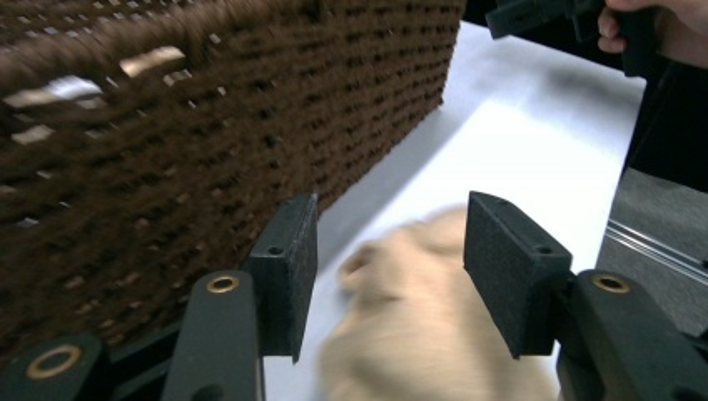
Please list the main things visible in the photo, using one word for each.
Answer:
Basket, cloth, table, gripper, hand
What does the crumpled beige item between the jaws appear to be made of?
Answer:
Soft fabric
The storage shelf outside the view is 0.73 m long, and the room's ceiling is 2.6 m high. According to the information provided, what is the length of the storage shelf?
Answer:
The storage shelf is 0.73 m long.
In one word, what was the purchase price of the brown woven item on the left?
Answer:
Unknown
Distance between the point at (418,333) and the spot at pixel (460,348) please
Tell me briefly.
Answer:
roughly 1.7 cm
